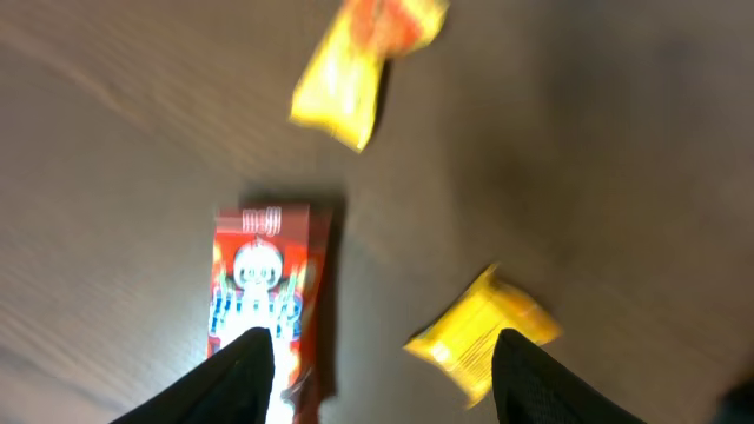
How far must the end effector travel sideways and vertically to aim directly at the blurred yellow-orange packet at (x=359, y=59) in inches? Just the number. Positive means right and down.
(-0.5, -2.0)
Relative to the gripper, how far over to the left or right is the red snack packet at (x=265, y=296) in inches? Just the number. Positive means right.
-2.7
how far to the yellow packet at (x=483, y=330) from the fingertips
In inches, please. Just the number.
7.0
How far does the hand need to go straight ahead to be even with the blurred yellow-orange packet at (x=359, y=59) in inches? Just the number.
8.3
